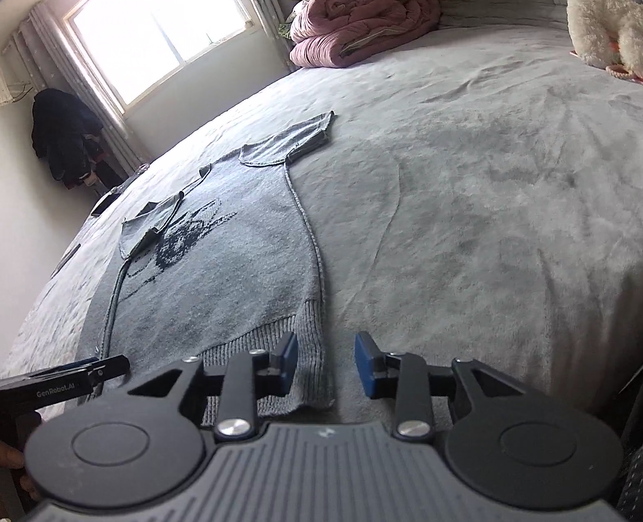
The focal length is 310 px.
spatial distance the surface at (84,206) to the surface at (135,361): 2709 mm
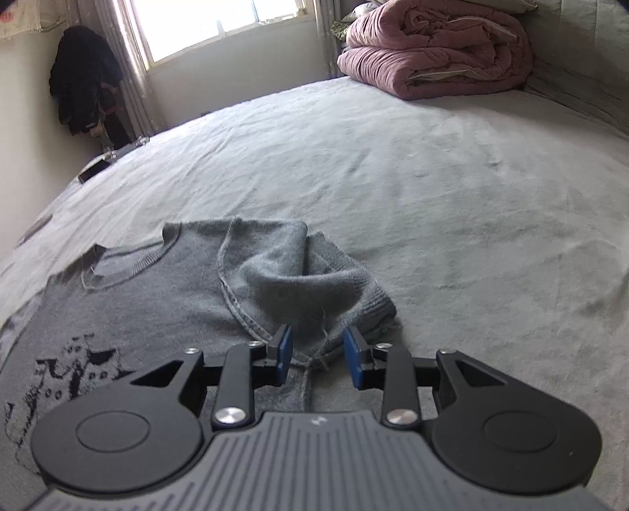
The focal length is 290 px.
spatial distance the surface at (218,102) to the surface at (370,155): 2147 mm
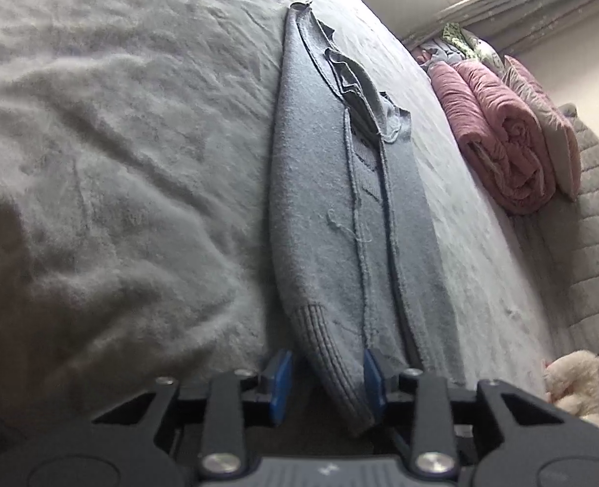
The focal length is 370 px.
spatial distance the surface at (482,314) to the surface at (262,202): 416 mm
